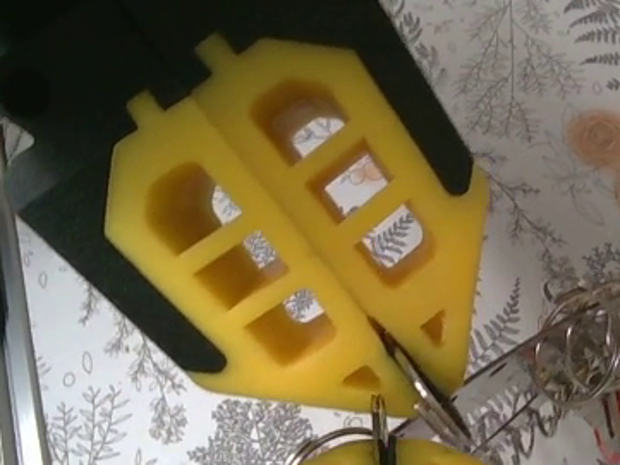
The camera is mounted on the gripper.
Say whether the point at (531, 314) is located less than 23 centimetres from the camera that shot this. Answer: no
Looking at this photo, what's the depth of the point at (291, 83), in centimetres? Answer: 8.5 centimetres
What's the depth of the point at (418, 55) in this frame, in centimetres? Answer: 40.6 centimetres
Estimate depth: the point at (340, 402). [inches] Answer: 4.0 inches
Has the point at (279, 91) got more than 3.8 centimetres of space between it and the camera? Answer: yes
